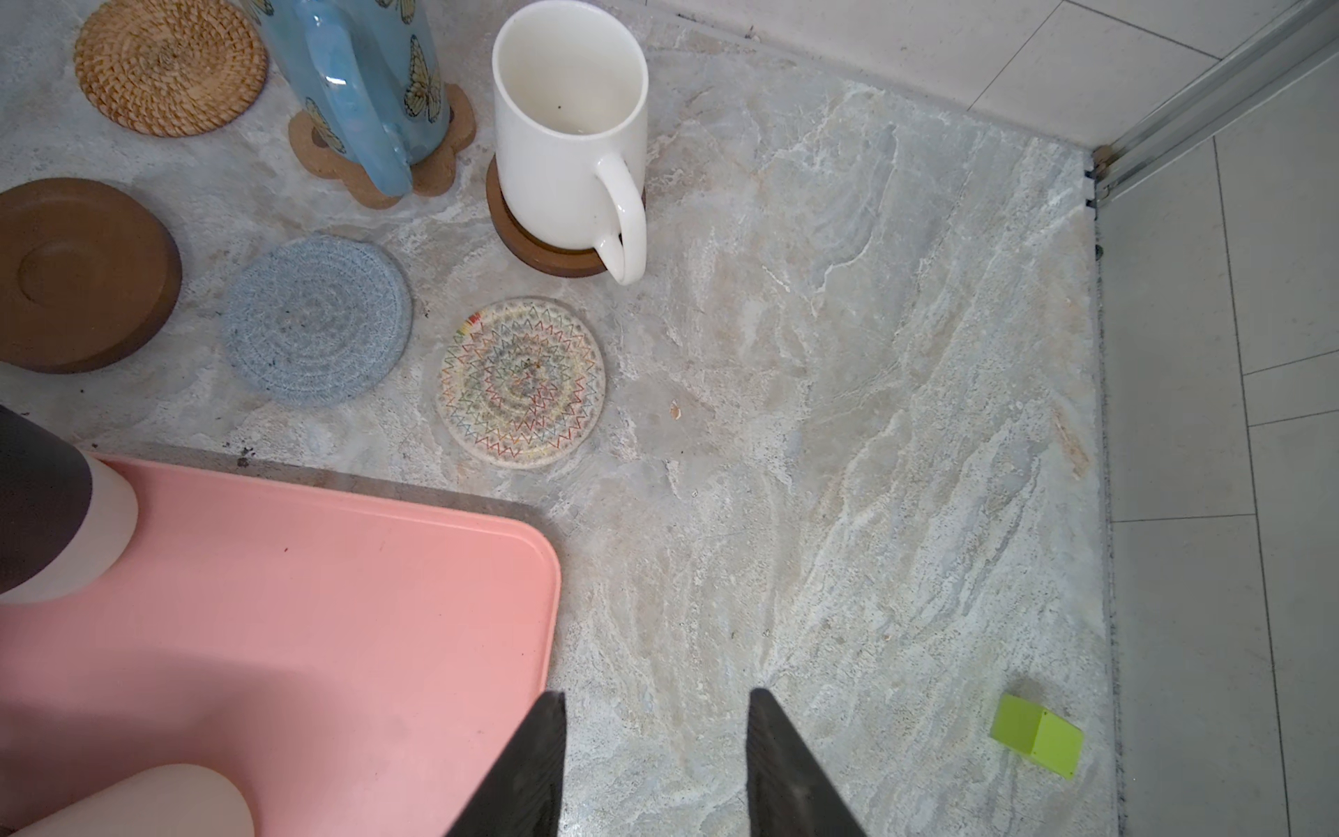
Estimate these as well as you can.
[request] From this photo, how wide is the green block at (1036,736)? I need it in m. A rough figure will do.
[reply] about 0.03 meters
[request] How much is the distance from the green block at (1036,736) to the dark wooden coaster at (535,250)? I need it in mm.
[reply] about 430 millimeters
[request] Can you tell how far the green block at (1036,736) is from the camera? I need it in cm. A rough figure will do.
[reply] about 29 centimeters
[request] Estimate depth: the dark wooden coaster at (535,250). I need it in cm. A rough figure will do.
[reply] about 32 centimeters
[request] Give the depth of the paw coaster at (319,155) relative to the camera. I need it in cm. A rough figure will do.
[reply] about 31 centimeters
